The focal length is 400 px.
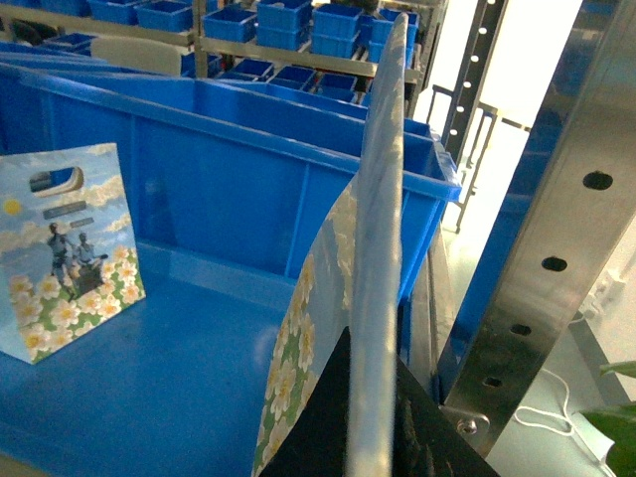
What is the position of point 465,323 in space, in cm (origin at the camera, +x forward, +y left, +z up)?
(28.2, -9.7, -5.3)

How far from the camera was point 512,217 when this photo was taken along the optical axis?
0.23 meters

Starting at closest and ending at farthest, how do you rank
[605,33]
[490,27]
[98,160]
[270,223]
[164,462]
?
[605,33]
[164,462]
[98,160]
[270,223]
[490,27]

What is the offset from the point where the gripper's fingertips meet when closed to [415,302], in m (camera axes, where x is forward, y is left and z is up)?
(0.348, -0.090, -0.037)

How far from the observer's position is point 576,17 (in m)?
0.20

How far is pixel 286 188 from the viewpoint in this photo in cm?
40.2

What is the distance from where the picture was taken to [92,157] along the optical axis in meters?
0.33

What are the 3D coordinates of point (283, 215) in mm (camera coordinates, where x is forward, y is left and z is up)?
(415, 45, 35)

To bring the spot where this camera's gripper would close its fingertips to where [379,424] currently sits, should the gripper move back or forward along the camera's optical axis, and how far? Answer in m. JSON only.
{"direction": "back", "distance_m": 0.033}

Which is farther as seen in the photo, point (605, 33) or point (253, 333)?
point (253, 333)

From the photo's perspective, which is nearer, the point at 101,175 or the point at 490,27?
the point at 101,175

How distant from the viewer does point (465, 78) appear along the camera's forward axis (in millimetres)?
772

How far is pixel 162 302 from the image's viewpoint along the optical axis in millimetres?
407

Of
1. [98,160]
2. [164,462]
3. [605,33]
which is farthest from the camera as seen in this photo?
[98,160]

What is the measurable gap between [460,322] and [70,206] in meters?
0.32

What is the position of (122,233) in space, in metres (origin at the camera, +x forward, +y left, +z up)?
(0.371, 0.190, 0.015)

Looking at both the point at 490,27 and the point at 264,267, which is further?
the point at 490,27

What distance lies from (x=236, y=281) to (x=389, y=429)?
386 mm

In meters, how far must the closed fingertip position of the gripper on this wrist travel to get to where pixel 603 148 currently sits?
0.16

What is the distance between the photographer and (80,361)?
1.049 ft

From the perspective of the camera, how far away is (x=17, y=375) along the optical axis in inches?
11.82

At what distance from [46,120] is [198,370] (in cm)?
33.2

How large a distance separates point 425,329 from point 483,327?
159mm

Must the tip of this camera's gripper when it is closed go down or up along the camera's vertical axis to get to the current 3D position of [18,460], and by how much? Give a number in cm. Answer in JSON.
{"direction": "down", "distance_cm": 9.6}

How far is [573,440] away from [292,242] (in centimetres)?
127.3

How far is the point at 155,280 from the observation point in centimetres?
43.8

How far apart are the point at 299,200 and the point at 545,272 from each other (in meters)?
0.24
